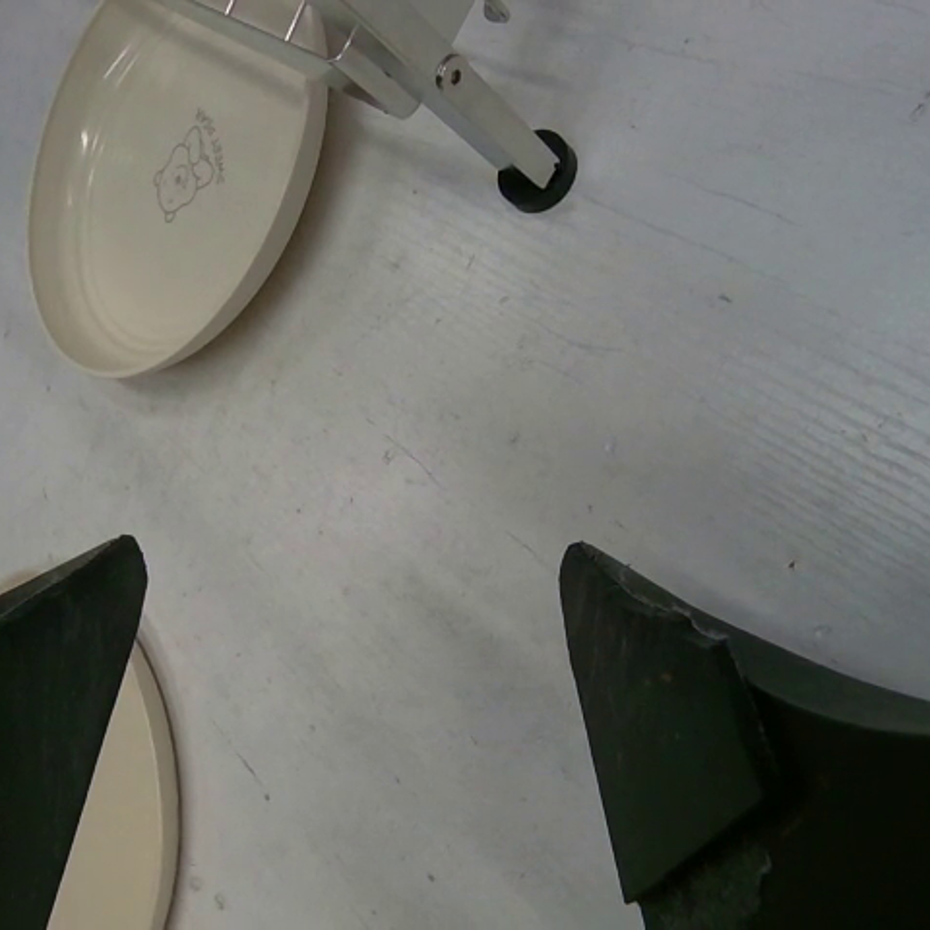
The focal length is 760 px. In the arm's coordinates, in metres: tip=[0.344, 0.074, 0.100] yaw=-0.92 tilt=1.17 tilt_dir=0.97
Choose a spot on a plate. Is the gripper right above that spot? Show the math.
Plate: pixel (181, 144)
Where the gripper would land: (545, 578)
Offset right in the image: about -0.167 m
Offset up in the image: about 0.200 m
Image right, in the arm's axes = (cos(yaw), sin(yaw)) = (cos(-0.92), sin(-0.92)) = (0.606, -0.796)
Image up, in the arm's axes = (-sin(yaw), cos(yaw)) = (0.796, 0.606)
Move = offset right * image right + offset up * image up = -0.167 * (0.606, -0.796) + 0.200 * (0.796, 0.606) = (0.058, 0.254) m
Goal = tip + move = (0.344, 0.074) + (0.058, 0.254) = (0.402, 0.328) m
Length of the move = sqrt(0.058^2 + 0.254^2) = 0.261 m
Lined up (within 0.02 m)? 0.261 >= 0.02, so no
